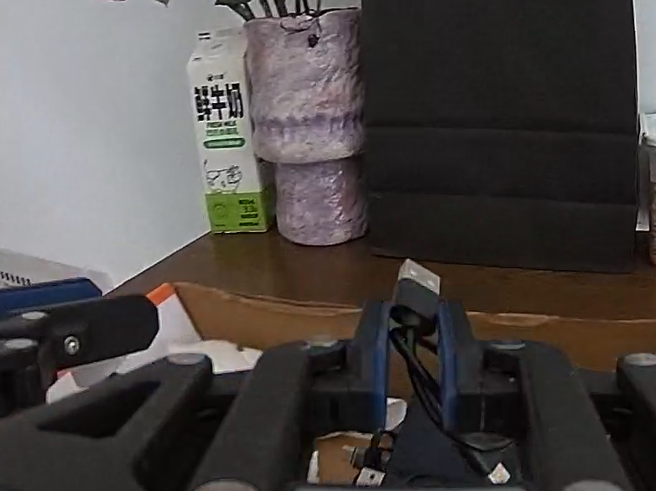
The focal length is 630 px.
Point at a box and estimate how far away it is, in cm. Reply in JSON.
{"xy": [231, 176], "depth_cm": 68.1}
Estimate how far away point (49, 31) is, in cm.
86.8
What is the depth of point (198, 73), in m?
0.66
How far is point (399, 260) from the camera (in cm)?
59.9
